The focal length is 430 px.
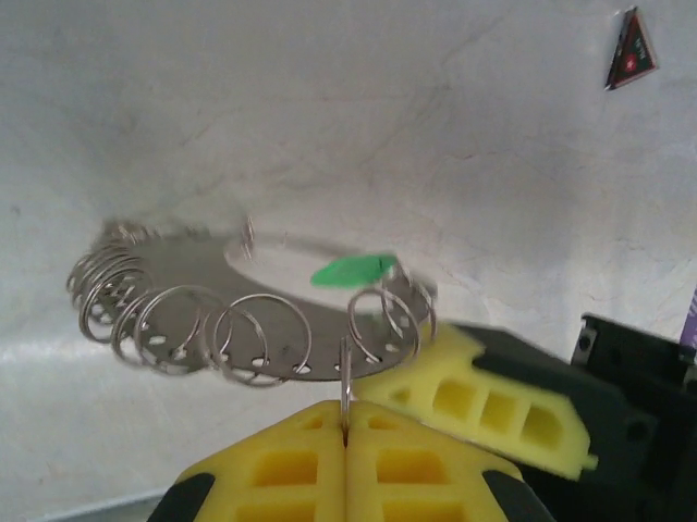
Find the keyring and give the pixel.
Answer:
[196, 326]

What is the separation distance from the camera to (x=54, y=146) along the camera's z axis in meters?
0.203

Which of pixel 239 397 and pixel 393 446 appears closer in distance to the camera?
pixel 393 446

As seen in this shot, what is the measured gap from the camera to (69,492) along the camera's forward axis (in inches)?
9.65

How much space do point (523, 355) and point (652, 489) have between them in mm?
45

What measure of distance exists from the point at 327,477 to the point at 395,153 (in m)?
0.257

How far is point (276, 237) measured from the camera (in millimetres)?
267

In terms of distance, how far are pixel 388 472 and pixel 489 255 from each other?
0.314 m

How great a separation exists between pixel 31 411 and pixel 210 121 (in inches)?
7.21

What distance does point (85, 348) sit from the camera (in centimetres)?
23.1

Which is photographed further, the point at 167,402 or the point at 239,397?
the point at 239,397

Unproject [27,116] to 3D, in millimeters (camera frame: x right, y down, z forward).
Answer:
(-145, -67, 196)

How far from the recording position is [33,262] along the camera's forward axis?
0.210 m

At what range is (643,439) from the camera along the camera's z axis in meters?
0.110

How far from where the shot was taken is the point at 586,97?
370 millimetres

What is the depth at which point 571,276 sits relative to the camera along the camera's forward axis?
1.390ft

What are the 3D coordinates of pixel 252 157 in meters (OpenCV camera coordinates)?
(-0.052, -0.061, 0.248)

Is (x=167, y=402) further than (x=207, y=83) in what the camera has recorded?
Yes
